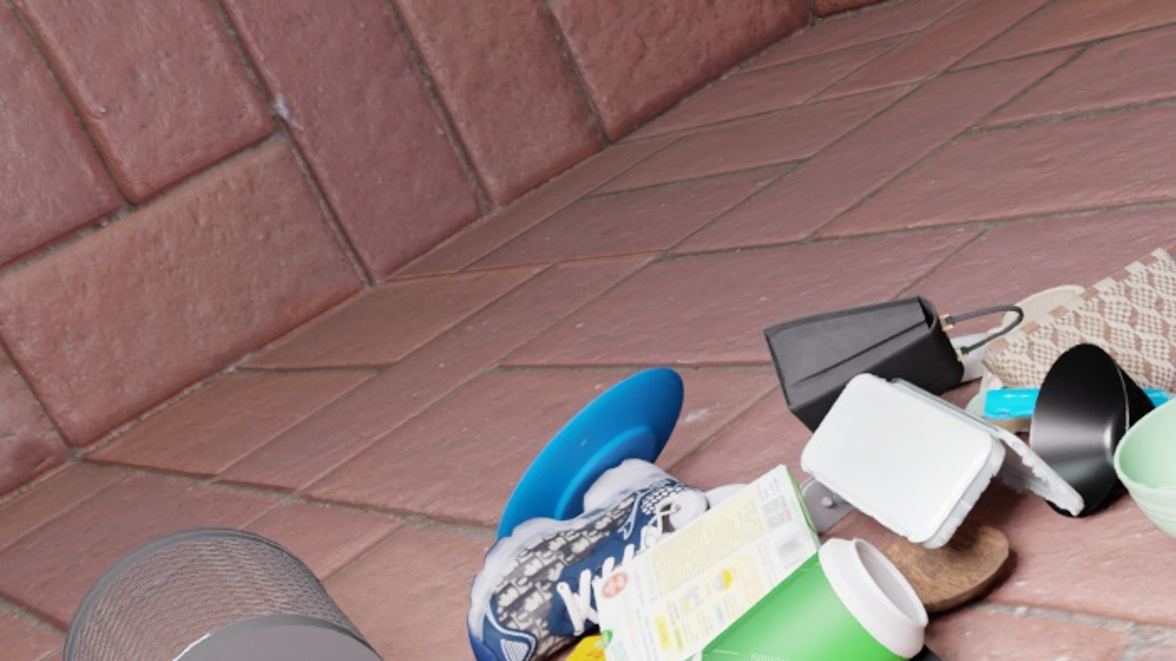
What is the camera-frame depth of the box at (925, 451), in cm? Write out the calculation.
Opposite edges: (839, 394), (1080, 513)
Real size across the line of sight ≈ 19.7 cm
Size in the image = √((1080 - 839)² + (513 - 394)²) = 269 px
Focal length ≈ 1530 px
Distance = focal length × real size / size in the image = 1530 × 19.7 / 269 = 112.0 cm
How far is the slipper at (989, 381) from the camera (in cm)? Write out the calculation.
Opposite edges: (1065, 284), (1004, 429)
Real size across the line of sight ≈ 13.7 cm
Size in the image = √((1065 - 1004)² + (429 - 284)²) = 157 px
Distance = focal length × real size / size in the image = 1530 × 13.7 / 157 = 133.5 cm
